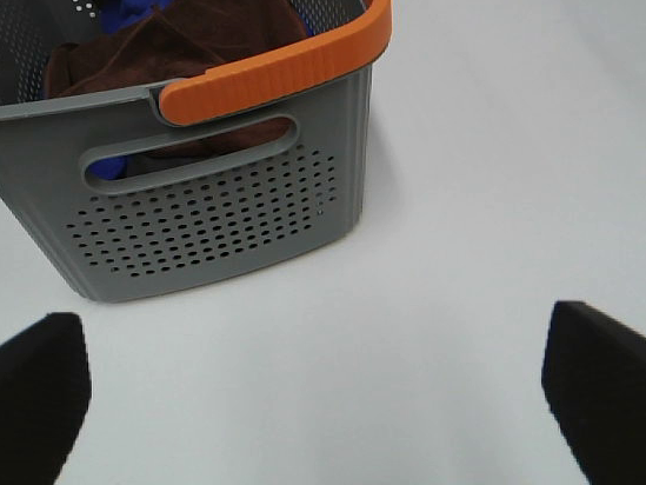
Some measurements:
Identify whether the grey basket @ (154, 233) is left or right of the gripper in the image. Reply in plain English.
Relative to my fingers, the grey basket @ (154, 233) is on my left.
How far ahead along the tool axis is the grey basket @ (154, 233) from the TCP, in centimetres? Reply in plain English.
The gripper's remaining advance to be level with the grey basket @ (154, 233) is 23.3 cm.
